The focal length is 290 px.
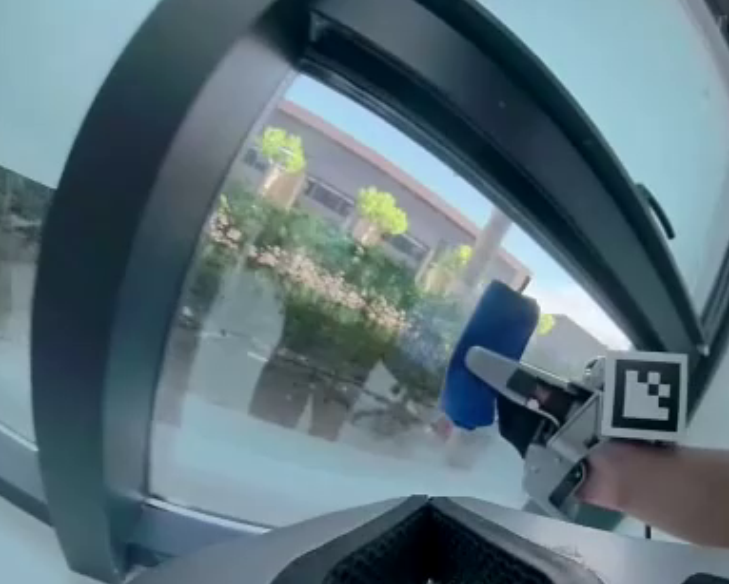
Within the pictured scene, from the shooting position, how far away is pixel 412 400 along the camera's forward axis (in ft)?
1.294

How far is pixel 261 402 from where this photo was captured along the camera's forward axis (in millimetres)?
349

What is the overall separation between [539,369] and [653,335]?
39.2 centimetres

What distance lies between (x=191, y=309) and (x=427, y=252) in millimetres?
281

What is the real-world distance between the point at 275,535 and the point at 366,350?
30.6cm

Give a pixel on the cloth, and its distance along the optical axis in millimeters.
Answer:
[501, 320], 257 millimeters

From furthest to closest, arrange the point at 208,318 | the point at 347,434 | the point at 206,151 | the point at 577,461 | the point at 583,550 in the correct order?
the point at 347,434
the point at 208,318
the point at 206,151
the point at 577,461
the point at 583,550

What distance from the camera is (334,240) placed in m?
0.334

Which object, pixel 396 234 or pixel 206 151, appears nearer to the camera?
pixel 206 151

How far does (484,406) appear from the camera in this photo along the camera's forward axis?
0.236 m

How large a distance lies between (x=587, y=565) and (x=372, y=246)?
334mm

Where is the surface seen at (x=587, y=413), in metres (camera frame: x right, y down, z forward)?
(0.157, 0.081, 0.152)

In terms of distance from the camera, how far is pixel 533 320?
25.3cm

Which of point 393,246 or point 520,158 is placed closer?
point 520,158

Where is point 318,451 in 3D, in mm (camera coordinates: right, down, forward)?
(-74, 227, 377)

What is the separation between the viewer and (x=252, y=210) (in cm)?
30.3

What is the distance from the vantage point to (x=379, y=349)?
0.371m

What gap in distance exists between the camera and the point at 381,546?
63 millimetres
